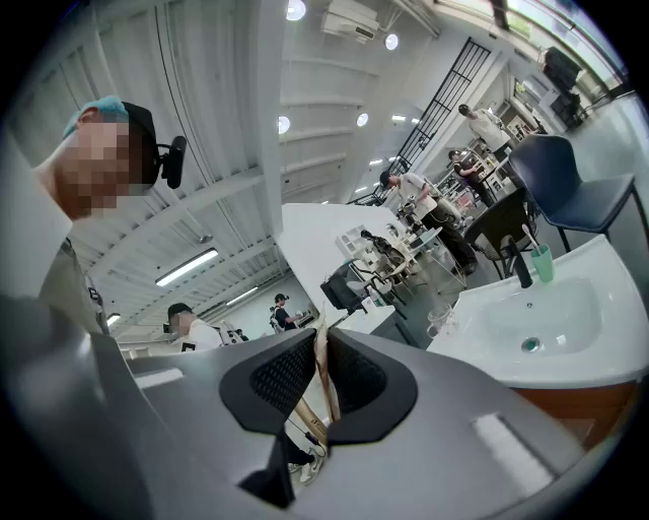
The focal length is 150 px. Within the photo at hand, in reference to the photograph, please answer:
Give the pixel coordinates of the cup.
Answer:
[544, 263]

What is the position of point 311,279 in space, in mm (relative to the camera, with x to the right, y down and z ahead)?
(-285, 449, 2907)

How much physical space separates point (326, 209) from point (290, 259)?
1.785 meters

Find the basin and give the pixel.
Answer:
(568,304)

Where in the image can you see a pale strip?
[322,365]

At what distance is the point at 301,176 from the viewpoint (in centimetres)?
559.4

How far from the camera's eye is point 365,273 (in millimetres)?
2390

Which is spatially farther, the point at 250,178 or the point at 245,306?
the point at 245,306

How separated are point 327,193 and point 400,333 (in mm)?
6908

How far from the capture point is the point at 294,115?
337.5cm

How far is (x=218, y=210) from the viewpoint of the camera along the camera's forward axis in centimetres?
181.7

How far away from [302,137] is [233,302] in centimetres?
551.4

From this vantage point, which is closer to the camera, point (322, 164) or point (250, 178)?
point (250, 178)

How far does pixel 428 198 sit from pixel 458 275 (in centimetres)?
99.1

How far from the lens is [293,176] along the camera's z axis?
17.724 feet

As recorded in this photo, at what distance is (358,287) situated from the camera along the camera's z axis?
76.04 inches

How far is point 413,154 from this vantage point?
436.4cm

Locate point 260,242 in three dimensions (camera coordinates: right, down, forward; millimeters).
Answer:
(-1420, -299, 3126)

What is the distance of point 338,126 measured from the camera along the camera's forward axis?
4450mm

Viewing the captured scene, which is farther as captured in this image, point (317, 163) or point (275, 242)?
point (317, 163)
